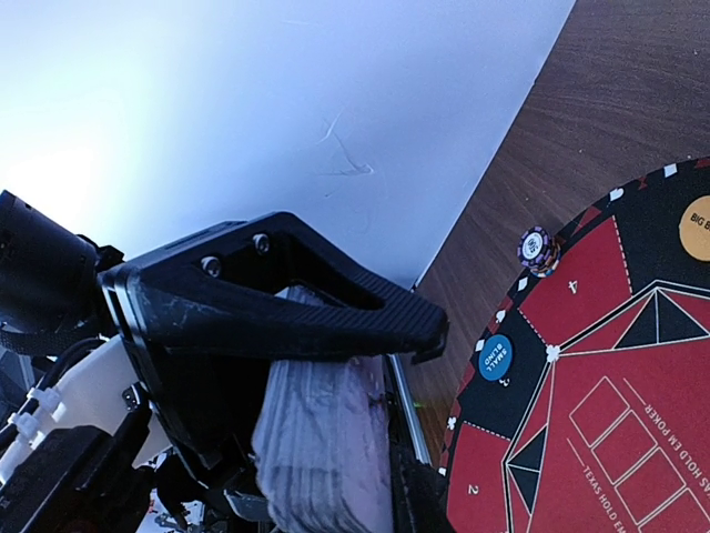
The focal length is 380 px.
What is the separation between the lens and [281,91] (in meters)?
0.478

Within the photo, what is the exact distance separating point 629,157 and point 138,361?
37.9cm

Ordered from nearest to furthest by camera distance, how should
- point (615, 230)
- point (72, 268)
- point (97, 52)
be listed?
point (72, 268) < point (615, 230) < point (97, 52)

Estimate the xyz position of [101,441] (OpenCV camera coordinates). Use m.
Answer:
(-0.071, 0.049, 0.079)

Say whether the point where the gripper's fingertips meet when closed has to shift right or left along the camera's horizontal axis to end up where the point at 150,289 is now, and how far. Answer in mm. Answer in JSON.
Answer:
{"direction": "left", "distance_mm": 56}

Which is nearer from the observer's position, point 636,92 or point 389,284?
point 389,284

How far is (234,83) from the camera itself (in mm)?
462

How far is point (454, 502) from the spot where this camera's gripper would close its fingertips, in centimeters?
32.6

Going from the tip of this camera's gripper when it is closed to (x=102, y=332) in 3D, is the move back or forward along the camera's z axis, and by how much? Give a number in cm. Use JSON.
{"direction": "forward", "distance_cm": 5.3}

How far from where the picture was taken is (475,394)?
371 mm

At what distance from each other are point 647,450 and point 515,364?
163mm

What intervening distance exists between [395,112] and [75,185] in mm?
531

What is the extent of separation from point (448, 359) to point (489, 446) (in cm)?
13.5

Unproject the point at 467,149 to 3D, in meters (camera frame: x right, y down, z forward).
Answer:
(0.164, -0.175, 0.546)

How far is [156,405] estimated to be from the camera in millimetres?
115

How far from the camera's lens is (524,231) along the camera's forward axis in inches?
15.23

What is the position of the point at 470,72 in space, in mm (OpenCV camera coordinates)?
(160, -277, 485)

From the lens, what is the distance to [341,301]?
113 mm

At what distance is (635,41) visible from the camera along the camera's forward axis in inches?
10.84

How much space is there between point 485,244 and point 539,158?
12.6 centimetres

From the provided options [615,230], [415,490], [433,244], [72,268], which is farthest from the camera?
[433,244]

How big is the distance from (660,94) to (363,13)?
37.6 cm

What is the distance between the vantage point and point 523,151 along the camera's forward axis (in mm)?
426

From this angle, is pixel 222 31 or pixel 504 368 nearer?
pixel 504 368

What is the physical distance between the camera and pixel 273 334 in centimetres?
8.6

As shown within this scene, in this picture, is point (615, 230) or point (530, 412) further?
point (530, 412)

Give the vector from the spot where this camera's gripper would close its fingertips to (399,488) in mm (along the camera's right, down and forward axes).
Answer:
(7, -8, -23)
